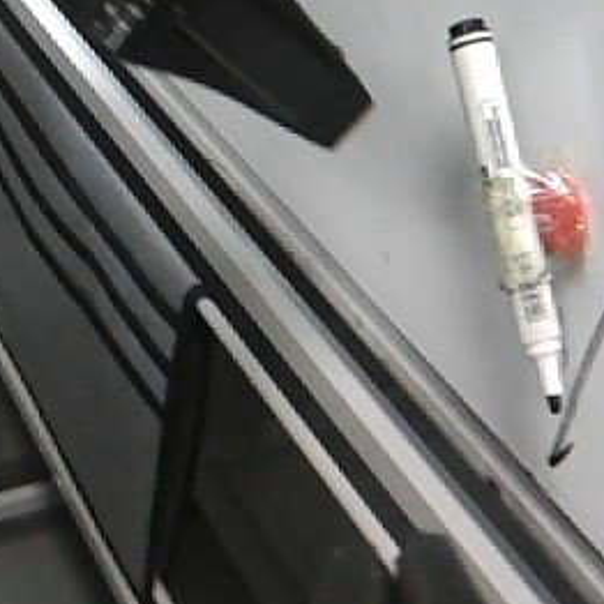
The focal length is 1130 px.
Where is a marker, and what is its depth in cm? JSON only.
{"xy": [473, 54], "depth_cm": 36.6}
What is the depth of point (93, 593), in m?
1.297
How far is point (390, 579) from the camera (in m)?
0.101
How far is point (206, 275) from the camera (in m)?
0.642
